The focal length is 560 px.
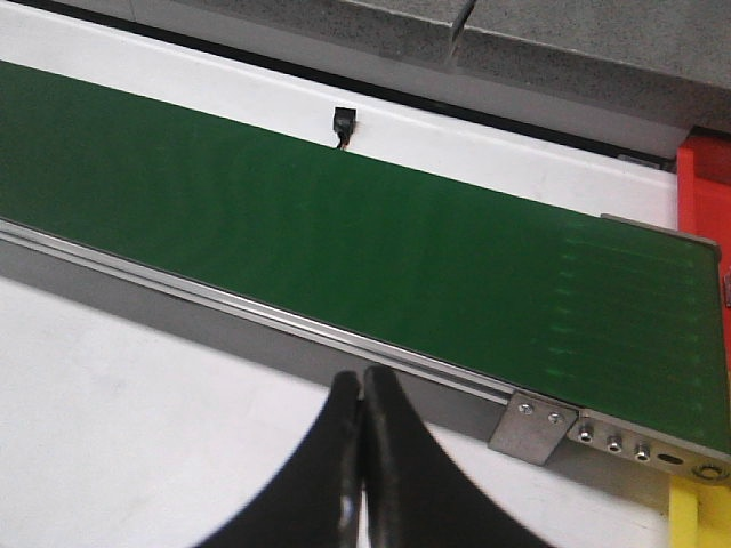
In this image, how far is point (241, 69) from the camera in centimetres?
60.0

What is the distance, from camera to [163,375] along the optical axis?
0.36 m

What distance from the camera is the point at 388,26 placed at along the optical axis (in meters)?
0.51

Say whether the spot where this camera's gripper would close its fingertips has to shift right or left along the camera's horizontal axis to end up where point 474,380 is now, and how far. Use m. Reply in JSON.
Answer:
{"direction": "right", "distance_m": 0.057}

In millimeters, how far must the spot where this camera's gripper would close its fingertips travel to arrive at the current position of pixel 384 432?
30

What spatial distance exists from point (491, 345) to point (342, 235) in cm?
11.5

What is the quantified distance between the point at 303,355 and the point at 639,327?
0.20 meters

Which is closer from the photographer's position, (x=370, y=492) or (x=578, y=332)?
(x=370, y=492)

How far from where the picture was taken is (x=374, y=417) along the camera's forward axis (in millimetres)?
92

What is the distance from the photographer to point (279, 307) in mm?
319

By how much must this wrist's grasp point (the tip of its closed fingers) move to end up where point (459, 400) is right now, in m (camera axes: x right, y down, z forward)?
(0.058, 0.055, 0.235)

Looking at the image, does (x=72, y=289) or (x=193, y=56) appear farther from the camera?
(x=193, y=56)

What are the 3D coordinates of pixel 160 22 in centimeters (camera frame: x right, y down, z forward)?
(-22.1, -26.1, 62.0)

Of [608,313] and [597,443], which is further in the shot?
[608,313]

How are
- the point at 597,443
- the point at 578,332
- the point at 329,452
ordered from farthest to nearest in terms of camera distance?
1. the point at 578,332
2. the point at 597,443
3. the point at 329,452

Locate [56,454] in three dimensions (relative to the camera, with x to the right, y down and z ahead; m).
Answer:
(-0.177, 0.112, 0.329)

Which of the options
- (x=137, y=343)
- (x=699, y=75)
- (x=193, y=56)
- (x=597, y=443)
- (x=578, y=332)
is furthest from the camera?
(x=193, y=56)

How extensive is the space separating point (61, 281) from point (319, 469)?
1.282 ft

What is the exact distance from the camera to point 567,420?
0.966 ft

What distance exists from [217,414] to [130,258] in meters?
0.11

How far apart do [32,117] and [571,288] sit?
0.40 metres

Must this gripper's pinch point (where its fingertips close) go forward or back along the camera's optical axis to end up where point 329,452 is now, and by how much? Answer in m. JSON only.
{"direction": "back", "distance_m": 0.035}

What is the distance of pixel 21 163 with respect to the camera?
0.39m

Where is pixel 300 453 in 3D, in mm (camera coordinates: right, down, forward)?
(-9, 28, 81)

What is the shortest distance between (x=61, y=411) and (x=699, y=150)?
0.54 metres

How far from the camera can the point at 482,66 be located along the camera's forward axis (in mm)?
507

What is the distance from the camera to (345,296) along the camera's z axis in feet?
1.07
